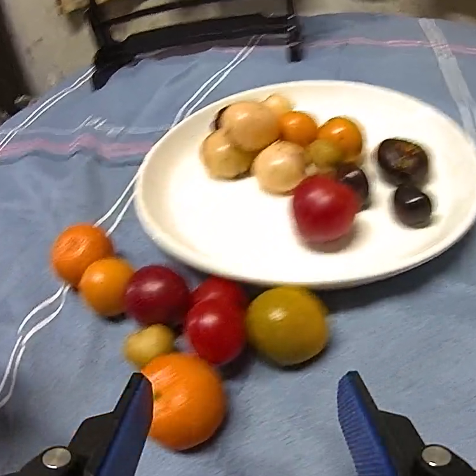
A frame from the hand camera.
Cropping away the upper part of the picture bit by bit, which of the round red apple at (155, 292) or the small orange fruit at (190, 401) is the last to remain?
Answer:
The small orange fruit
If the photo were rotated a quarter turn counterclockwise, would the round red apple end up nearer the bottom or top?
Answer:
Bottom
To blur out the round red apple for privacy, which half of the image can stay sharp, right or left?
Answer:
Right
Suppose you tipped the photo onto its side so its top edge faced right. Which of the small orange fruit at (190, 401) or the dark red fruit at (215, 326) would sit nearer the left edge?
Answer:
The small orange fruit
